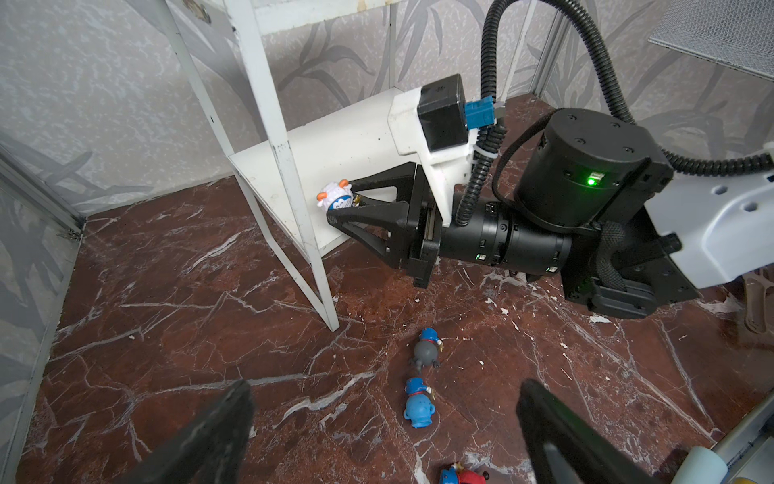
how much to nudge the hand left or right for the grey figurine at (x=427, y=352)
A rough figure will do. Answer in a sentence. The horizontal offset in the image from the tool tip to the grey figurine at (x=427, y=352) is 56 mm to the right.
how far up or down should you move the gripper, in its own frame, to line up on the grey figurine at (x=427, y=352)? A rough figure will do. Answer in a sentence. The up/down move of the end effector in its own frame that lines it up with the grey figurine at (x=427, y=352) is 181 mm down.
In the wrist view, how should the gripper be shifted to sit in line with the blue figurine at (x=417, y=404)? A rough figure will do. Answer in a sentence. Along its own axes, the gripper should go toward the blue figurine at (x=417, y=404) by 39 mm to the right and 202 mm down.
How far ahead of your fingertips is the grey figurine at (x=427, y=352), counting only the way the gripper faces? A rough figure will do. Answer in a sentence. The remaining forward travel before the fingers are even with the grey figurine at (x=427, y=352) is 183 mm.
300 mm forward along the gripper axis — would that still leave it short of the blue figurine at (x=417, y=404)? No
